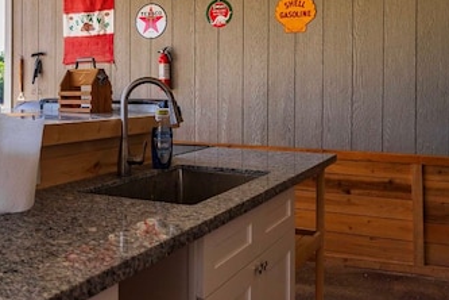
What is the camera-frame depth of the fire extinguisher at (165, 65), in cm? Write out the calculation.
Edge pixels: (164, 47), (165, 85)
Actual span across the view ≈ 28.2 cm
Span in the image = √((165 − 164)² + (85 − 47)²) = 38 px
Focal length ≈ 550 px
Distance from the camera = focal length × actual span ÷ span in the image = 550 × 28.2 ÷ 38 = 408.2 cm
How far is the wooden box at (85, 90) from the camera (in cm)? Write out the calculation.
Edge pixels: (58, 90), (112, 90)
Actual span across the view ≈ 23.7 cm
Span in the image = 112 − 58 = 54 px
Distance from the camera = focal length × actual span ÷ span in the image = 550 × 23.7 ÷ 54 = 241.4 cm
